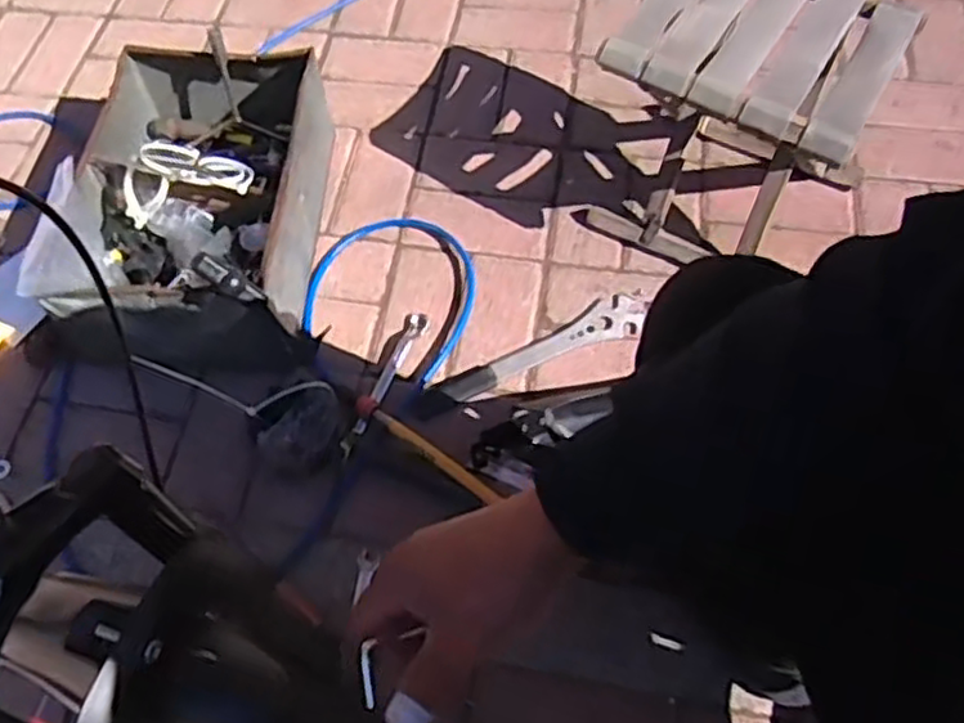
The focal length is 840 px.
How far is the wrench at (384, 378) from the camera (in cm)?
103.2
